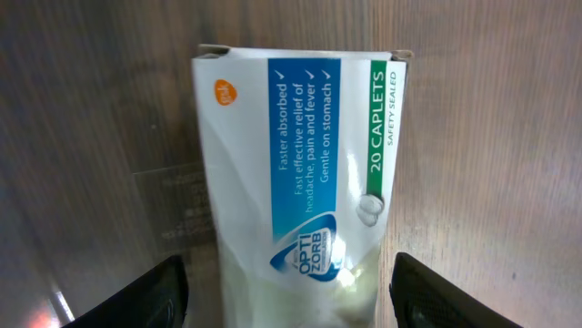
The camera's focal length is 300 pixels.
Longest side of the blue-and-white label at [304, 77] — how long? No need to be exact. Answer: 47 millimetres
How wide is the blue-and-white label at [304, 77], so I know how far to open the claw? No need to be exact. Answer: 14 millimetres
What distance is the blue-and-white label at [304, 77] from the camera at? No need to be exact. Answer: 56 millimetres
